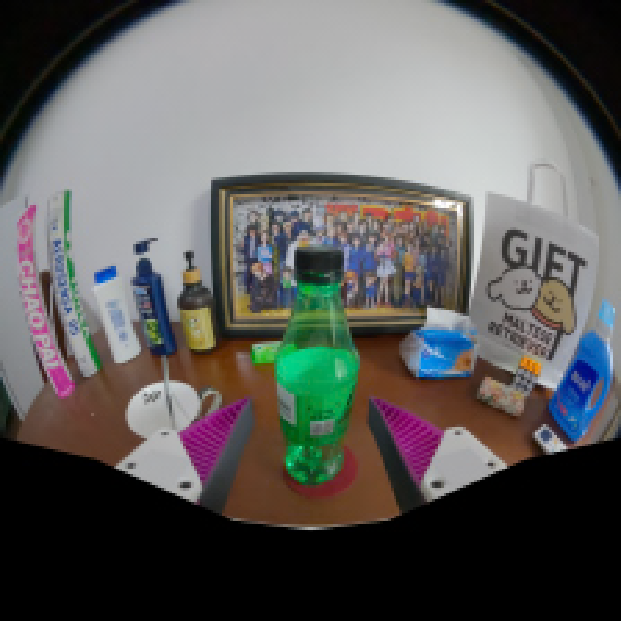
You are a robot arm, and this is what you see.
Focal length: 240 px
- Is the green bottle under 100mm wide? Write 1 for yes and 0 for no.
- 1
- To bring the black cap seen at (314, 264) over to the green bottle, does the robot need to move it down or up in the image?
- Down
